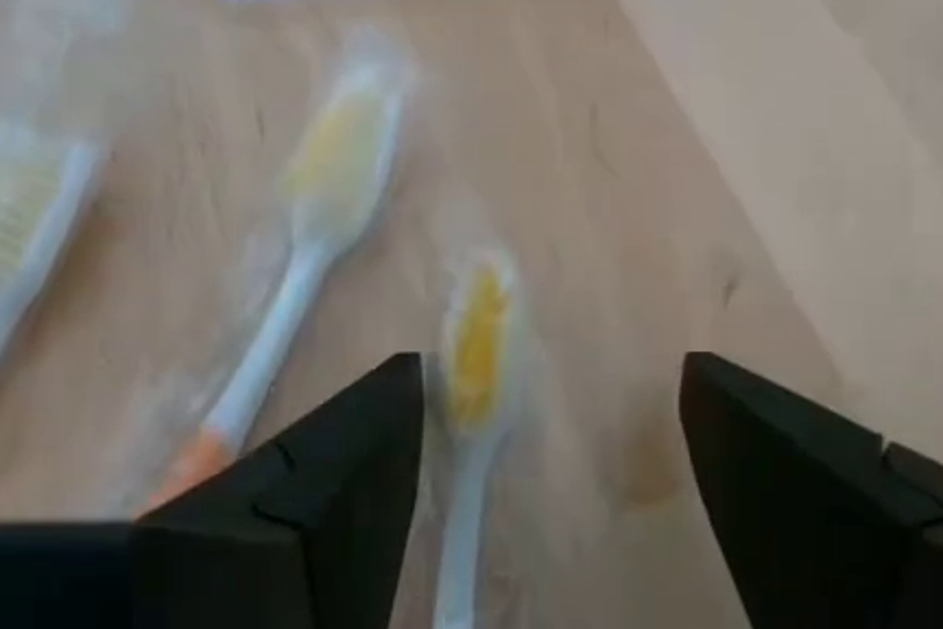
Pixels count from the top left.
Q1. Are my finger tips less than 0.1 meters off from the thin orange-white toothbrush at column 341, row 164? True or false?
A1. True

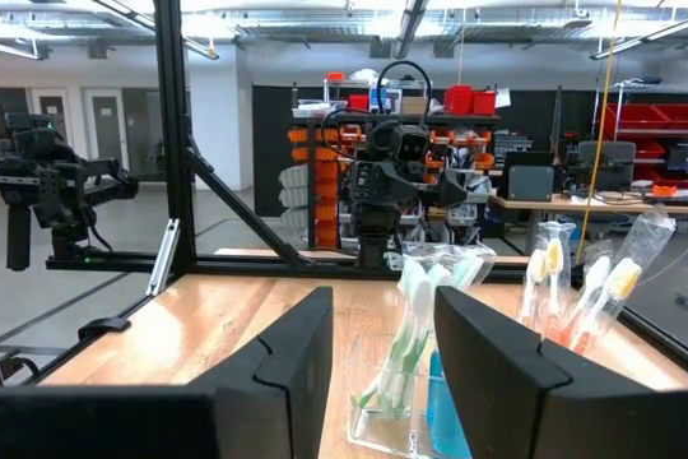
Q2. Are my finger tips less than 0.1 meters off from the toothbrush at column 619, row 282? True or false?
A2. False

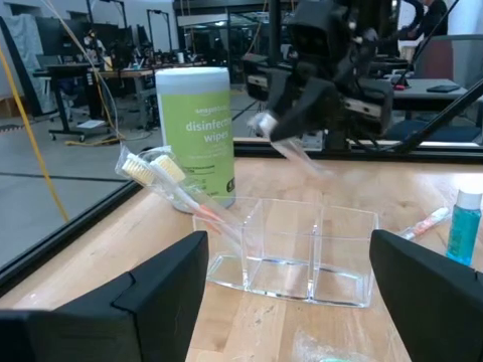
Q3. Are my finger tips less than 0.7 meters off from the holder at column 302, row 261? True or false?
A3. True

